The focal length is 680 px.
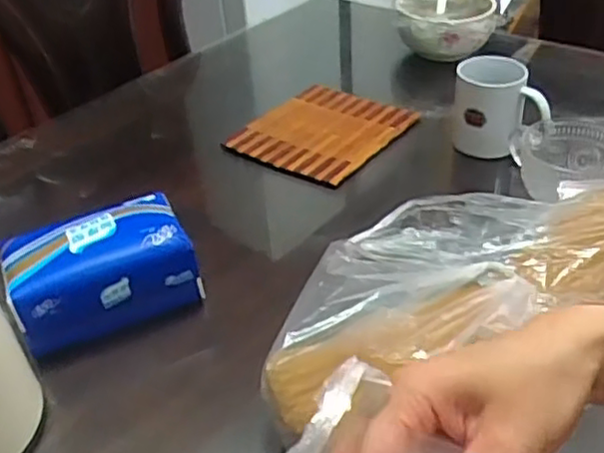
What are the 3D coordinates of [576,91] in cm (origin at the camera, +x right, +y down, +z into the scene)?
(52.7, -26.0, 127.0)

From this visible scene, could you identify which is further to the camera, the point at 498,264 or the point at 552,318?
the point at 498,264

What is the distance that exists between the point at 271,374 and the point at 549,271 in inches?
9.51

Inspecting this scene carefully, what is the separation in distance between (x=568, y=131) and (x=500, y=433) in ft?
1.761

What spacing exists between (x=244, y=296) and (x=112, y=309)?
145.4 cm

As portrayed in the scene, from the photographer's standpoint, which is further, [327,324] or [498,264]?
[498,264]

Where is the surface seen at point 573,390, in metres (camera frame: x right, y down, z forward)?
(0.114, 0.069, 0.279)

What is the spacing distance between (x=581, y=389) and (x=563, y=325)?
1.17 inches

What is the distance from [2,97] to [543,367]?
4.675 ft

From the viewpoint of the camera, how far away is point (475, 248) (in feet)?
1.865

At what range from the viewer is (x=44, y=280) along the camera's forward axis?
58.6 centimetres

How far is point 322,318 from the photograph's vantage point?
494 millimetres

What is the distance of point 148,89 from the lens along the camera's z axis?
1368mm

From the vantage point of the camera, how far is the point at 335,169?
2.746 ft

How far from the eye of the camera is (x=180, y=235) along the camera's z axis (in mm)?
622

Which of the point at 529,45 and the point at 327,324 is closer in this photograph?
the point at 327,324

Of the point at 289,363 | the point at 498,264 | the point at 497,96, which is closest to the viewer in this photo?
the point at 289,363

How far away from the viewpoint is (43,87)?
1215 mm

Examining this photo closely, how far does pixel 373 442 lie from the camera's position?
277mm

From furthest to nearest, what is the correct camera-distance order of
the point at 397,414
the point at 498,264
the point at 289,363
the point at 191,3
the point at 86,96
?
the point at 191,3 > the point at 86,96 > the point at 498,264 > the point at 289,363 > the point at 397,414

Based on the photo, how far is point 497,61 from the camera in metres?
0.833

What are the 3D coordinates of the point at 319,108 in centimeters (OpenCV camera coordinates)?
(2.6, -16.6, 95.0)

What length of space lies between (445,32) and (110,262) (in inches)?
25.89
